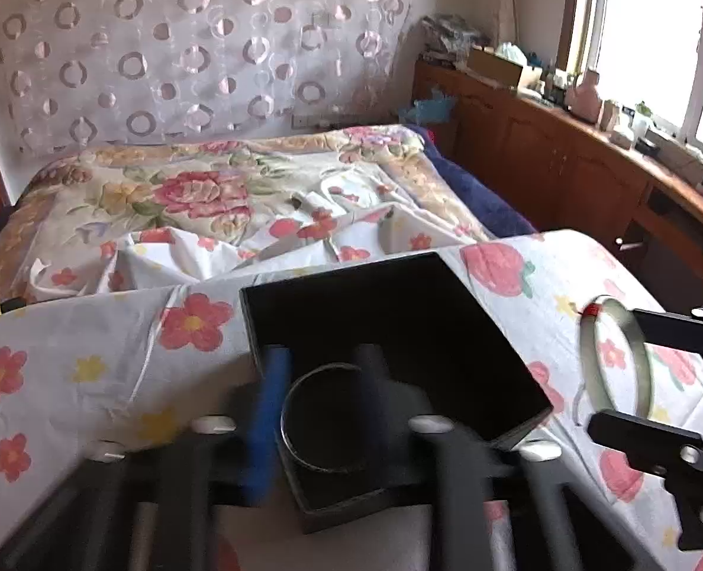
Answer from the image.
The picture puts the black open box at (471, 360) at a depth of 21.1 cm.
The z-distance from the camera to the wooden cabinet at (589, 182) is 115.5 cm.
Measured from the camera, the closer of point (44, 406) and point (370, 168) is point (44, 406).
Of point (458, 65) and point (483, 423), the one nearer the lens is point (483, 423).
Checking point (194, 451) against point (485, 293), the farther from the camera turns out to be point (485, 293).
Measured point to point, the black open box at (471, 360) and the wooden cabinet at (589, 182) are 134.8 cm apart.
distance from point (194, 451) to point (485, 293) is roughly 28.3 cm
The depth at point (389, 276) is 22.8 cm.
